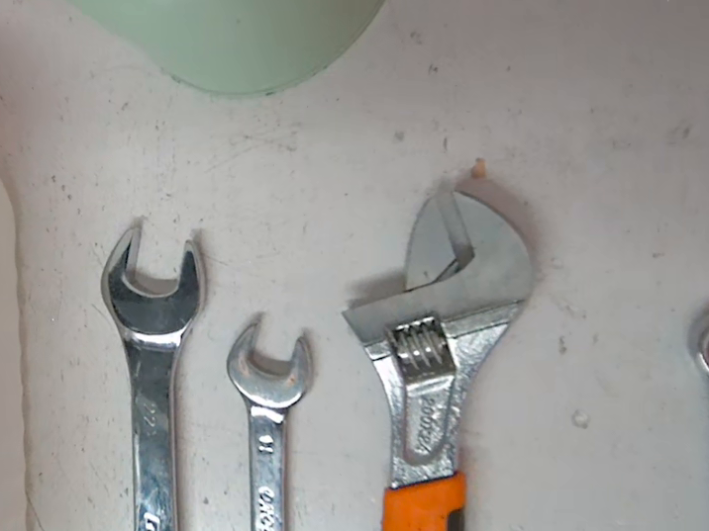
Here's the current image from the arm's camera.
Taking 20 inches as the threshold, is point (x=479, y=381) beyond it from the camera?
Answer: No
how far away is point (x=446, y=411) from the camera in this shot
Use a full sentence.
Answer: In this image, the depth of point (x=446, y=411) is roughly 9.4 inches.
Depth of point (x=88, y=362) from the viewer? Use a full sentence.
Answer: The scene depth at point (x=88, y=362) is 10.3 inches.
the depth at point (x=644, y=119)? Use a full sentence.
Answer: Judging by eye, point (x=644, y=119) is 9.5 inches from the camera.
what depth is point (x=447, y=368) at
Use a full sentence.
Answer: Judging by eye, point (x=447, y=368) is 9.4 inches from the camera.
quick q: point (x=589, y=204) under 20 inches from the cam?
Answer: Yes
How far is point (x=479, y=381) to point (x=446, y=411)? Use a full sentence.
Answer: The segment joining point (x=479, y=381) and point (x=446, y=411) has a length of 0.6 inches.
